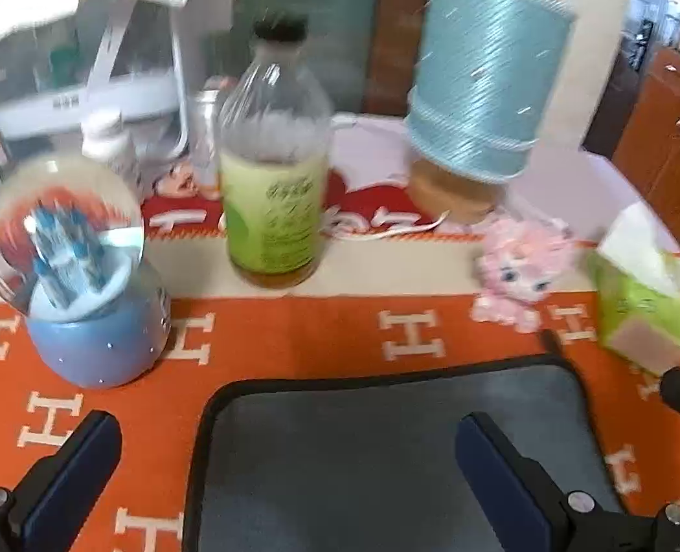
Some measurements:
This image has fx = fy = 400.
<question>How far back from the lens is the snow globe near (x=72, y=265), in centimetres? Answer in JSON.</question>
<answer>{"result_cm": 18.2}</answer>
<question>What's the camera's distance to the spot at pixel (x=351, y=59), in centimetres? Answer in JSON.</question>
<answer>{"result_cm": 53.9}</answer>
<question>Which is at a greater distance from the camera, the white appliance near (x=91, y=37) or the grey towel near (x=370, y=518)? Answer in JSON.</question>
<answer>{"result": "white appliance"}</answer>
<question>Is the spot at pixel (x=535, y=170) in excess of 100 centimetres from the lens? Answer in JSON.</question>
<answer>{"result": false}</answer>
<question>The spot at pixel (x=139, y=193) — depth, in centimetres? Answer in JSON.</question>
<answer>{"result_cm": 35.3}</answer>
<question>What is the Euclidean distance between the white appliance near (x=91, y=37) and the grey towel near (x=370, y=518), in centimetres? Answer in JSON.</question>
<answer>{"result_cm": 47.1}</answer>
